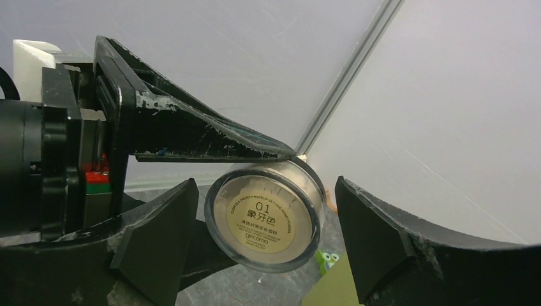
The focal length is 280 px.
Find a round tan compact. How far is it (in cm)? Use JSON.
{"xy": [265, 200], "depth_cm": 13.4}
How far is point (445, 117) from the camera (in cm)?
57.3
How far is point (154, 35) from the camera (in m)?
0.423
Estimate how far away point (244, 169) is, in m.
0.132
